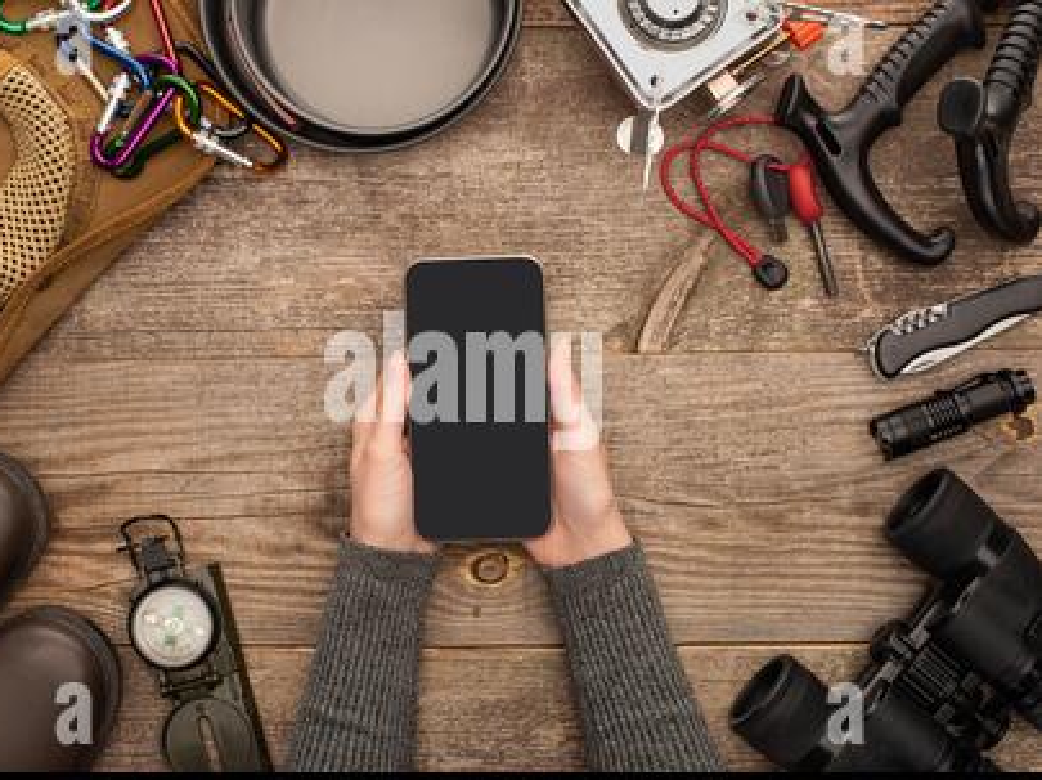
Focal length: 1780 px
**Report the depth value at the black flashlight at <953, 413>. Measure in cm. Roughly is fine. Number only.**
95

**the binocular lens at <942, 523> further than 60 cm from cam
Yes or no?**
yes

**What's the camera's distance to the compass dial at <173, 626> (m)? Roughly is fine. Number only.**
0.96

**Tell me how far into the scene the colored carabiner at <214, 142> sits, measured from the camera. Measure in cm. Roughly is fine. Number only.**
95

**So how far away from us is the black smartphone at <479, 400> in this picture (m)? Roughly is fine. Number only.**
0.95

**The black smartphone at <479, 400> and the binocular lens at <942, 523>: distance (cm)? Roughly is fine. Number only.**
25

